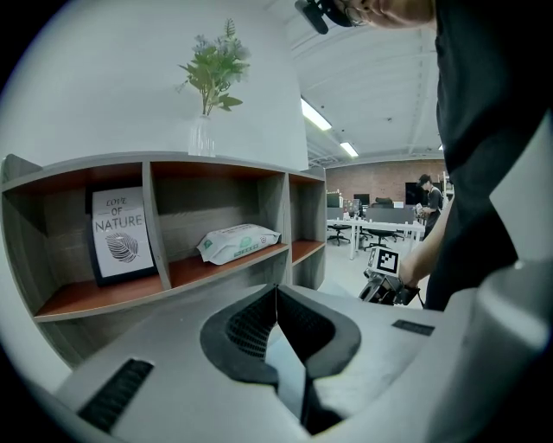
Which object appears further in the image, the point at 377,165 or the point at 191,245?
the point at 377,165

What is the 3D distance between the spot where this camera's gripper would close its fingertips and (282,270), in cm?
32.3

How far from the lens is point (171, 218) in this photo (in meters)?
0.267

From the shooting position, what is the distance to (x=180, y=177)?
0.876 feet

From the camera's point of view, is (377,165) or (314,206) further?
(377,165)

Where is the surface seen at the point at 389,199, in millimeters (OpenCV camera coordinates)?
(2813, -550, 2639)

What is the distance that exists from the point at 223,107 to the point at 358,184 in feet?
16.746

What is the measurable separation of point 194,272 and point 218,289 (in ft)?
0.552

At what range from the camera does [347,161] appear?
13.930 ft

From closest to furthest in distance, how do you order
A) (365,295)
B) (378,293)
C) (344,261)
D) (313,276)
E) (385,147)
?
(378,293), (365,295), (313,276), (344,261), (385,147)

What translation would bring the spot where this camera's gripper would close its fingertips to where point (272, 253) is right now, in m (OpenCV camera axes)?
(-0.017, 0.031, 0.224)

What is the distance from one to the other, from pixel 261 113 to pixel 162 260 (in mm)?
560

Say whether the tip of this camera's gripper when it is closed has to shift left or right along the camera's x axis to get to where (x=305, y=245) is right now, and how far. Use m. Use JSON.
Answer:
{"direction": "right", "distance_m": 0.119}

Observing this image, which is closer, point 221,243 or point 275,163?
point 221,243

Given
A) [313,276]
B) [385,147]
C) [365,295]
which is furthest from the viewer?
[385,147]

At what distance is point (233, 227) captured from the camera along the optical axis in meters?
0.371

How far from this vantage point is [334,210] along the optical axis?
8.127 ft

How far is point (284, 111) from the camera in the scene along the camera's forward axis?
51.5 cm

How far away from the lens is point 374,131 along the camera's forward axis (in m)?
2.562

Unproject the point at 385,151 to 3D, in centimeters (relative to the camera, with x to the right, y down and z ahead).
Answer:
(386.0, -245.9, 348.4)

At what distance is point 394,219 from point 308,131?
106.20 inches

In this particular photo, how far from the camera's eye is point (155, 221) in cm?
17.1

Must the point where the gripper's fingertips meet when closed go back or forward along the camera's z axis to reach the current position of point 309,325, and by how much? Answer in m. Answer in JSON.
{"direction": "back", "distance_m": 0.045}

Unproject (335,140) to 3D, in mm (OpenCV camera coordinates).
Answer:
(1582, -2157, 2982)

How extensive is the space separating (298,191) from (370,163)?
4996 mm

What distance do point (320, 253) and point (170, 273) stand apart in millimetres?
579

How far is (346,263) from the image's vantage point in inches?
87.35
